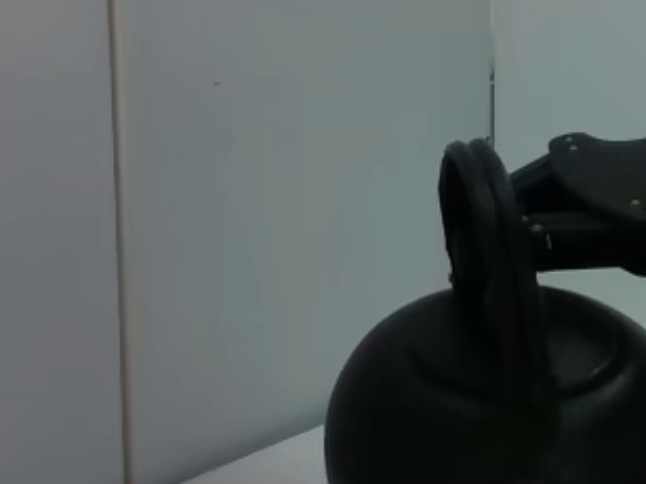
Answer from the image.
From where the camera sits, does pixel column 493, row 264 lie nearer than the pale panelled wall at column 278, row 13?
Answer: yep
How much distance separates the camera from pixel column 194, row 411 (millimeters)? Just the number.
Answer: 689
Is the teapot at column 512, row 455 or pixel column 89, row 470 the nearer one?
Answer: teapot at column 512, row 455
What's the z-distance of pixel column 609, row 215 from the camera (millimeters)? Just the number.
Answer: 442
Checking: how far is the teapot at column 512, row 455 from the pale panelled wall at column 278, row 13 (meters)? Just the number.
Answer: 0.395
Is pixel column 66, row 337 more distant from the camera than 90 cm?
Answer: nope
